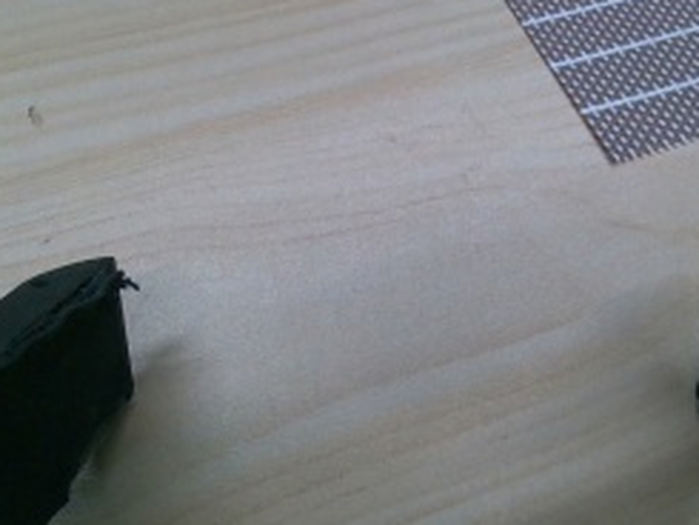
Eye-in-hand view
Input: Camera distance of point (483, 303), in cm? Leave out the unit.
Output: 10.4
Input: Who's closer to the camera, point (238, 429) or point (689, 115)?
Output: point (238, 429)
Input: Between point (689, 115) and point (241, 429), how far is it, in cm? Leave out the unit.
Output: 10.3
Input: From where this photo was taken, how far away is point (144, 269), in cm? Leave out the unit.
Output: 10.7
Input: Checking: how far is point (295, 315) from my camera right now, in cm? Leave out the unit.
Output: 10.3
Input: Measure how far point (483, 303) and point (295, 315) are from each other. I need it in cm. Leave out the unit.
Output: 3.2
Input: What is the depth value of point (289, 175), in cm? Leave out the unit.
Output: 11.5
